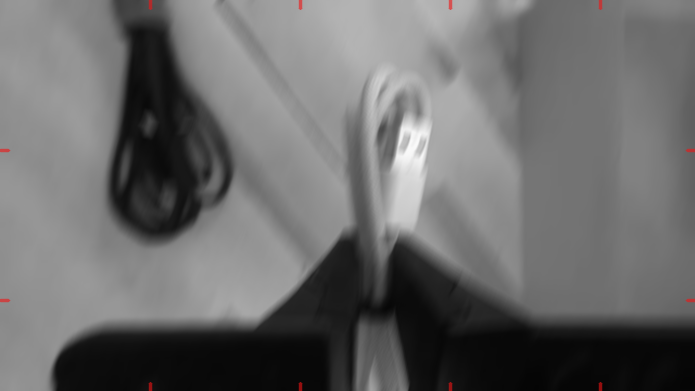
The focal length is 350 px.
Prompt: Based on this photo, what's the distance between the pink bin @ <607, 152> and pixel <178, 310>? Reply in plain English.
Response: About 26.4 cm apart.

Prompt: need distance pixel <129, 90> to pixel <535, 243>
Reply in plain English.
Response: Close to 22.8 cm.

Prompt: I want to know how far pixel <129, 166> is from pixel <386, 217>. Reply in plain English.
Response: About 12.7 cm apart.

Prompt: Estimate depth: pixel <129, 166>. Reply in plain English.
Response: The camera is 15.8 cm from pixel <129, 166>.

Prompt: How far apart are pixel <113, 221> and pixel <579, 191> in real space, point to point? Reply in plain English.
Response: 25.9 cm

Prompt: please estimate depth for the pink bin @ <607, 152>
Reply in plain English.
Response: The camera is 21.8 cm from the pink bin @ <607, 152>.

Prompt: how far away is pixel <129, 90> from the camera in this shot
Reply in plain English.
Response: Looks like 14.9 cm.

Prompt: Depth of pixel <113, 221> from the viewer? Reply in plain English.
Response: Roughly 16.5 cm.

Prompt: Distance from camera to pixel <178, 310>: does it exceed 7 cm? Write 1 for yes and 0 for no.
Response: 1

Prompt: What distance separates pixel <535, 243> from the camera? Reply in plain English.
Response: Depth: 21.1 cm.

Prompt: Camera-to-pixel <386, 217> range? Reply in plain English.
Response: It's 9.4 cm away.

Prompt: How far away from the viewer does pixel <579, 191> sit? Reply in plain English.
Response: Roughly 21.6 cm from the viewpoint.

